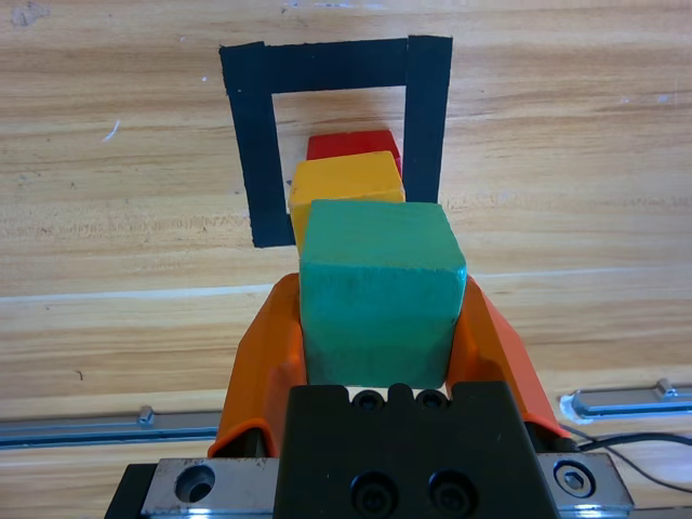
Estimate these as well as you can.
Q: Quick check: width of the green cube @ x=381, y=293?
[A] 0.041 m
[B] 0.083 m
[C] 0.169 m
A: A
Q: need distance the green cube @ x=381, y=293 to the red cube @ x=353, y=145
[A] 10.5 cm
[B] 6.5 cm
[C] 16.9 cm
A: A
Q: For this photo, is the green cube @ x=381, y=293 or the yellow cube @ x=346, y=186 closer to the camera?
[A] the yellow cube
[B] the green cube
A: B
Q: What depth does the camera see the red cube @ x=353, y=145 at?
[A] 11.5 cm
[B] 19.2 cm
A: B
